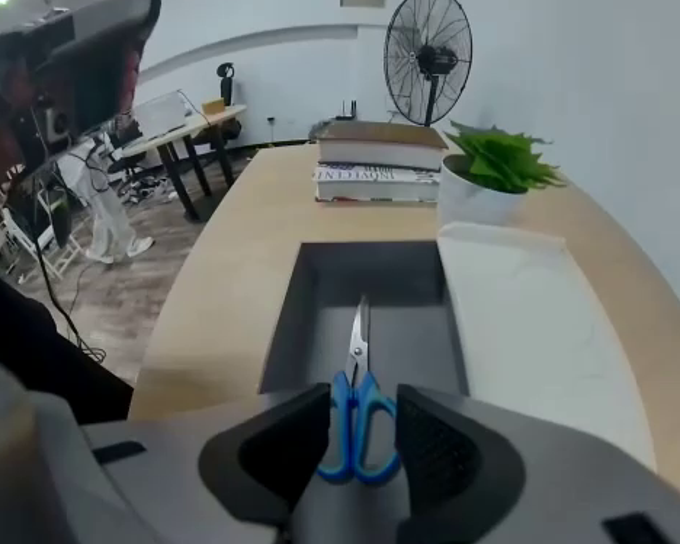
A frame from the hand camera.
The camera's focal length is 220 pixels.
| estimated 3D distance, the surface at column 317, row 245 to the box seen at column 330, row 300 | 2.3 inches |
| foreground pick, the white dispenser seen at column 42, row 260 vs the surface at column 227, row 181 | not in the image |
